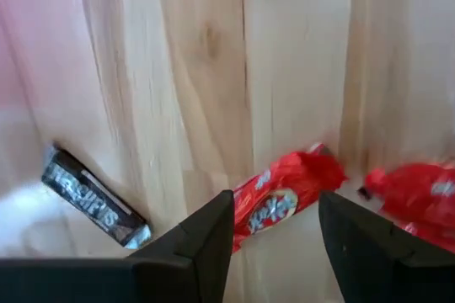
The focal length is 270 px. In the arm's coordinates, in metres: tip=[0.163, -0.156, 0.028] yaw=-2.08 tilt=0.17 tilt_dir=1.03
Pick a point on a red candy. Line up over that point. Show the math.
Red candy: at (284, 198)
Spot straight below the gripper: (282, 177)
Gap right in the image ≈ 0.002 m
Gap up in the image ≈ -0.012 m
Image right, in the arm's axes = (cos(yaw), sin(yaw)) = (cos(-2.08), sin(-2.08)) = (-0.487, -0.873)
Image up, in the arm's axes = (-sin(yaw), cos(yaw)) = (0.873, -0.487)
Move = gap right × image right + gap up × image up = 0.002 × (-0.487, -0.873) + (-0.012) × (0.873, -0.487) = (-0.011, 0.004) m
New position = tip + move = (0.163, -0.156) + (-0.011, 0.004) = (0.152, -0.152) m
Length of the move = √((-0.011)² + 0.004²) = 0.012 m
Lined up before the move (within 0.02 m)? 0.012 < 0.02, so yes
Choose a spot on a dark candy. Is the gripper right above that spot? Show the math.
Dark candy: at (94, 198)
Spot straight below the gripper: (282, 177)
Gap right in the image ≈ -0.118 m
Gap up in the image ≈ -0.028 m
Image right, in the arm's axes = (cos(yaw), sin(yaw)) = (cos(-2.08), sin(-2.08)) = (-0.487, -0.873)
Image up, in the arm's axes = (-sin(yaw), cos(yaw)) = (0.873, -0.487)
Move = gap right × image right + gap up × image up = -0.118 × (-0.487, -0.873) + (-0.028) × (0.873, -0.487) = (0.033, 0.117) m
New position = tip + move = (0.163, -0.156) + (0.033, 0.117) = (0.196, -0.039) m
Length of the move = √(0.033² + 0.117²) = 0.122 m
Lined up (within 0.02 m)? 0.122 ≥ 0.02, so no
